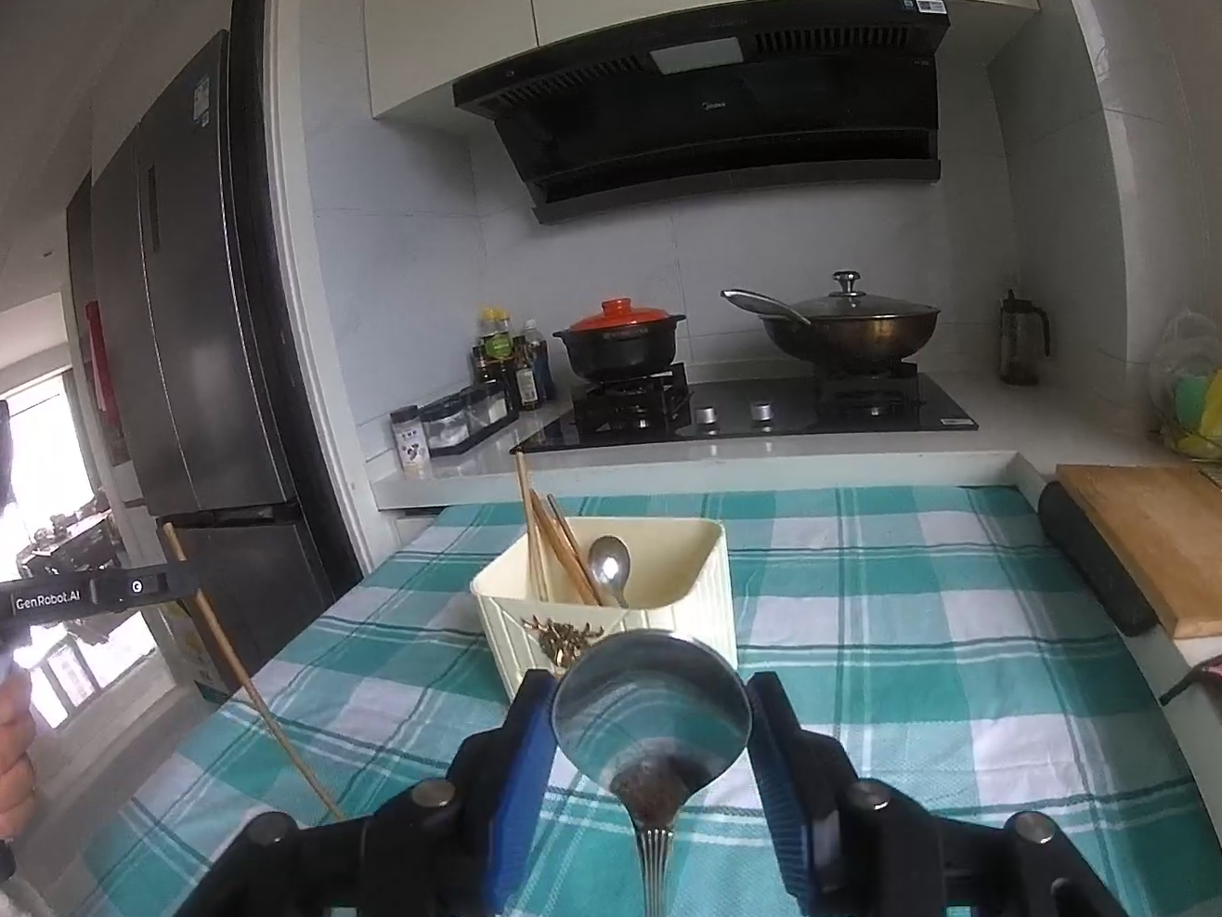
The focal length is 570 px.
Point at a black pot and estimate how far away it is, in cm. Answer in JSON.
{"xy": [635, 348], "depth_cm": 98.5}
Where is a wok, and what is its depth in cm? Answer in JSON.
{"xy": [846, 332], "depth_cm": 80.8}
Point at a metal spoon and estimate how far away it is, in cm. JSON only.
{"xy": [609, 562], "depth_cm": 45.9}
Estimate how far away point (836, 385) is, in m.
0.902
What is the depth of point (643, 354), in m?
0.997
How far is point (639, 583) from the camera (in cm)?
46.6
